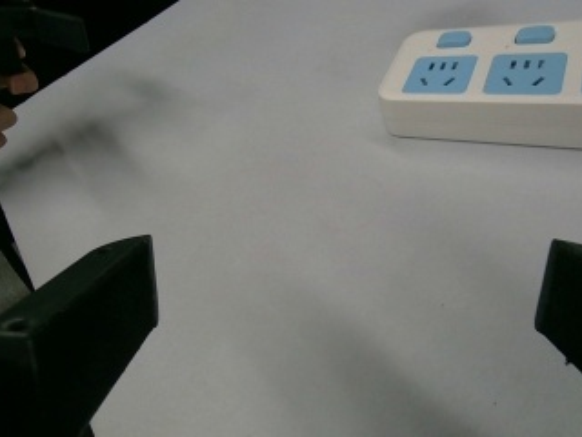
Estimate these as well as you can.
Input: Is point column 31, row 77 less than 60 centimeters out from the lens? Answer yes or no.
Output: Yes
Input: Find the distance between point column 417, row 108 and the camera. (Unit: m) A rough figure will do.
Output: Point column 417, row 108 sits about 0.21 meters away.
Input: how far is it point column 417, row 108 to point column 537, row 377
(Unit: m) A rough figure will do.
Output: Roughly 0.14 meters in a straight line.
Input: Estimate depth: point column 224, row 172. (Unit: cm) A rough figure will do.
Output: Close to 28 centimeters.
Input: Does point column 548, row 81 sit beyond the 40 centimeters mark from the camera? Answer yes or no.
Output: No
